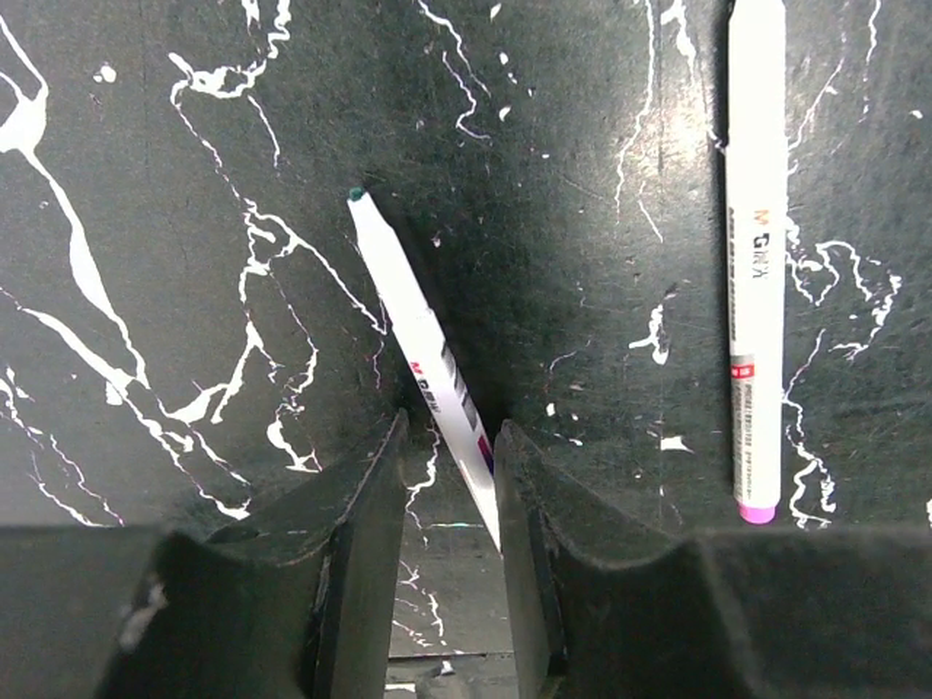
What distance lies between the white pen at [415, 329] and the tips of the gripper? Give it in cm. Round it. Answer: 4 cm.
